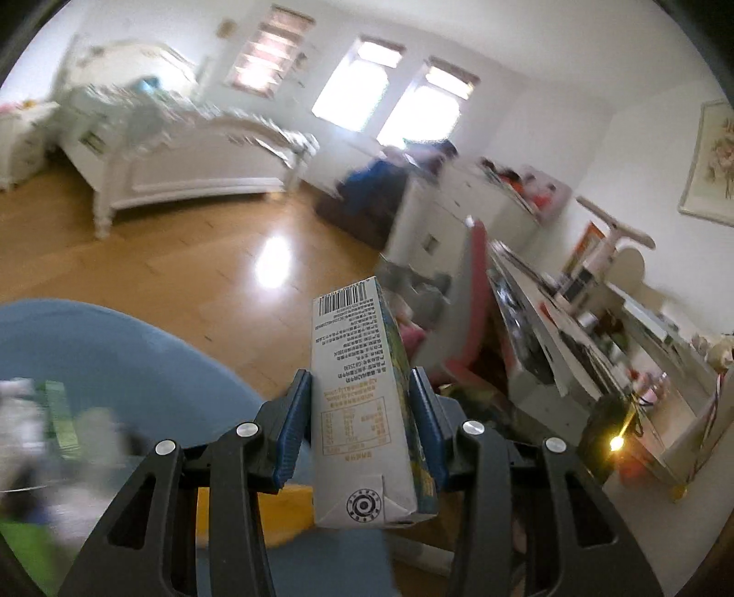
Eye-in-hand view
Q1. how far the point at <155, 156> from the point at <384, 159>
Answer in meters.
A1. The distance is about 2.045 m.

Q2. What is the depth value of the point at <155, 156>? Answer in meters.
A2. Maybe 1.022 m.

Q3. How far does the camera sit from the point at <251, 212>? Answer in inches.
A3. I'd say 81.6 in.

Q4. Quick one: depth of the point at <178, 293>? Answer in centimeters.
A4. 105.0 cm or so.

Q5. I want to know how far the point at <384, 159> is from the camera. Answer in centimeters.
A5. I'd estimate 246.8 cm.

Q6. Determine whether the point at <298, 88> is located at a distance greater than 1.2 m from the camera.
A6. Yes.

